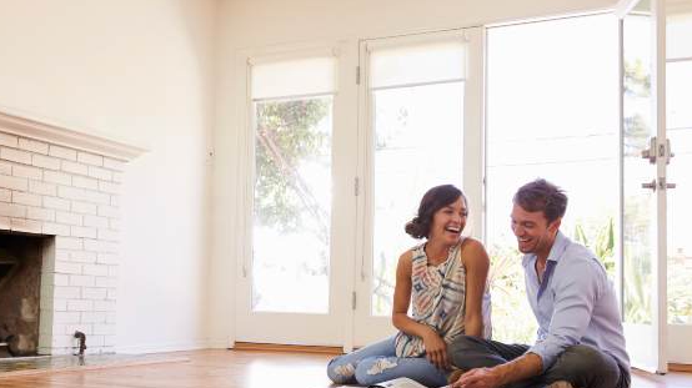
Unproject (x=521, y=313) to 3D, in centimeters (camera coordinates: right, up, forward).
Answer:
(164, -112, 812)

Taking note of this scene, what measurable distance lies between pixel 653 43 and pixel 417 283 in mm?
2219

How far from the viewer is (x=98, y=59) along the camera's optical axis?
17.5ft

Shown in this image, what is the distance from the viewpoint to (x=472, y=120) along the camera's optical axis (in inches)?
229

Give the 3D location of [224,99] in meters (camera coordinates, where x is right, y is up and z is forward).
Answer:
(-0.93, 0.73, 6.59)

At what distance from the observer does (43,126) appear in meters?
4.57

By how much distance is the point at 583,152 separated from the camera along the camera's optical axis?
8621 mm

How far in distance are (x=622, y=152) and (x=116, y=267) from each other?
3.15 meters

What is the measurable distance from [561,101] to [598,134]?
535 millimetres

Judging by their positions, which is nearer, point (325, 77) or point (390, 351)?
point (390, 351)

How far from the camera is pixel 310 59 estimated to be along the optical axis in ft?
20.8

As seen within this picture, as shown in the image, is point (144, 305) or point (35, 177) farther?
point (144, 305)

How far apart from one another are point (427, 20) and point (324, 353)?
7.88 ft

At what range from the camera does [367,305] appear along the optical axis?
19.5ft

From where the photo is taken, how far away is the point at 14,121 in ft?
14.4

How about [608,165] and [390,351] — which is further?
[608,165]

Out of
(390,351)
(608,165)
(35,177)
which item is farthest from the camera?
(608,165)

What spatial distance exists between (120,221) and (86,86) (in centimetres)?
89

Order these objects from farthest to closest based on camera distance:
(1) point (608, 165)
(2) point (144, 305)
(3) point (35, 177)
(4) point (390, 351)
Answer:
(1) point (608, 165) → (2) point (144, 305) → (3) point (35, 177) → (4) point (390, 351)

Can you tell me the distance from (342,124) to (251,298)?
1452 millimetres

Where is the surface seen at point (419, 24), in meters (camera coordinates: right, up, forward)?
(0.50, 1.17, 6.03)

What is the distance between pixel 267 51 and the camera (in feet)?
21.2

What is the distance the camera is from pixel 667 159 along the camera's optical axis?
4.61 m
